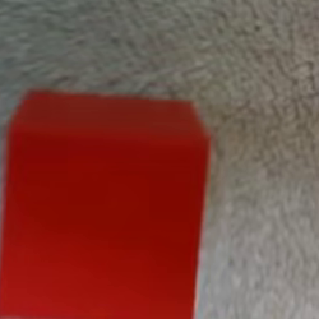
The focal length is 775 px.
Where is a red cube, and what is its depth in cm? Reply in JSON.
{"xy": [101, 210], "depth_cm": 15.3}
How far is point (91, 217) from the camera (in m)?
0.153
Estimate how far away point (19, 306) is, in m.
0.156
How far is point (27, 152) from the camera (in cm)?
15.1
